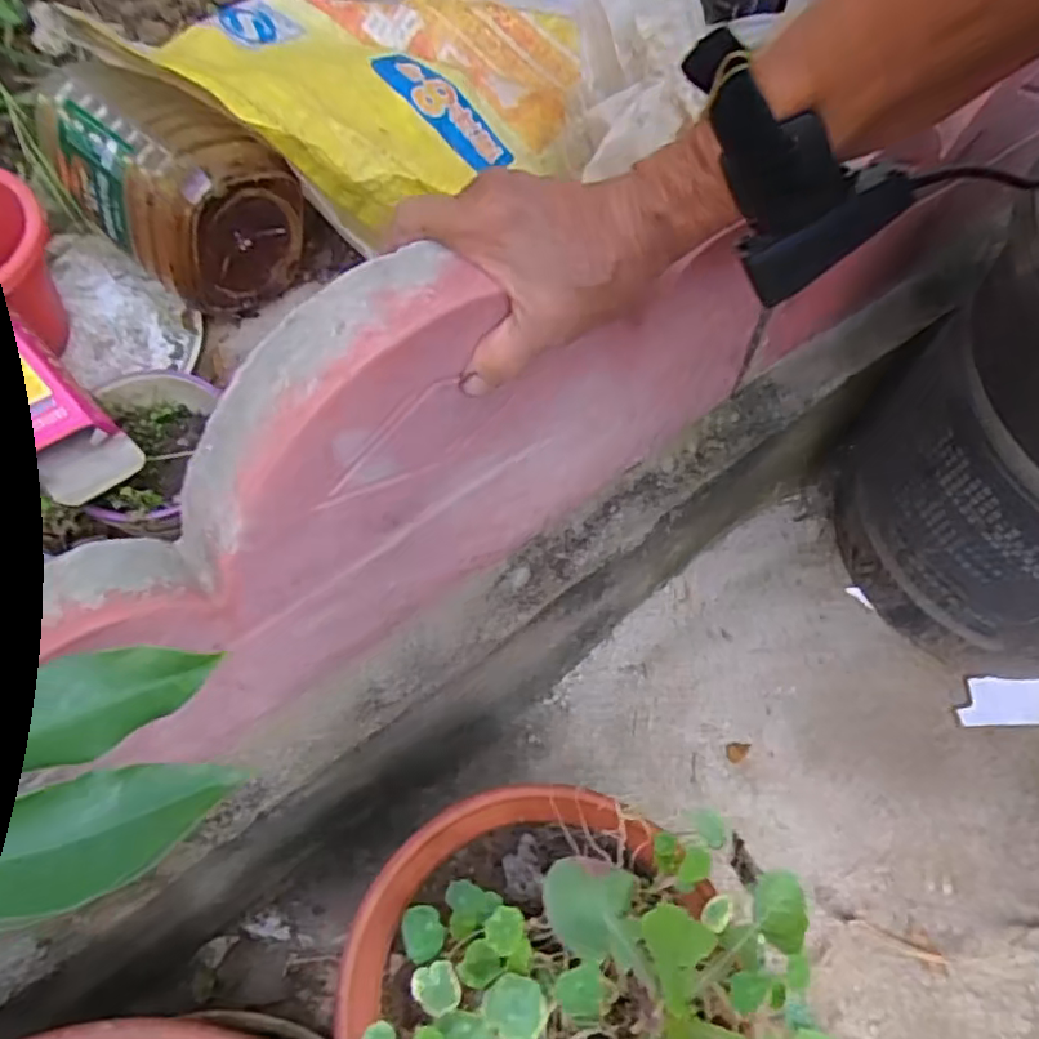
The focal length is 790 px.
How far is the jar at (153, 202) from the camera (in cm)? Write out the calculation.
Endpoints: (46, 79), (293, 280)
Physical span ≈ 32.1 cm
Span in pixels = √((293 − 46)² + (280 − 79)²) = 318 px
Distance = focal length × physical span / span in pixels = 790 × 32.1 / 318 = 79.7 cm
